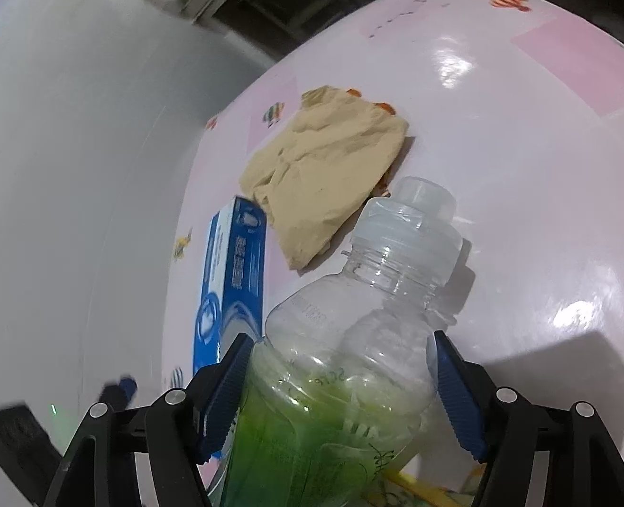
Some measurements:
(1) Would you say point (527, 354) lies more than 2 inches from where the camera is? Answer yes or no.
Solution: Yes
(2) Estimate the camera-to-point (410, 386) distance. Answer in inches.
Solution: That's 3.5 inches.
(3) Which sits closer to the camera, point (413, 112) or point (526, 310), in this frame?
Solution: That's point (526, 310).
